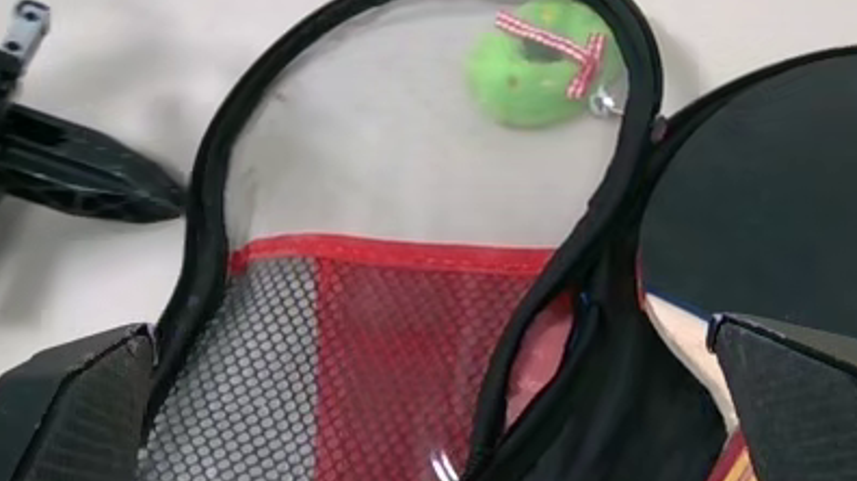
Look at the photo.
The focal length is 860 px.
Prompt: 100 millimeters wide hole, the green toy pass or not
A: Yes
B: No
Response: A

Prompt: How far from the camera would you say the green toy is?
A: 188 millimeters
B: 323 millimeters
Response: B

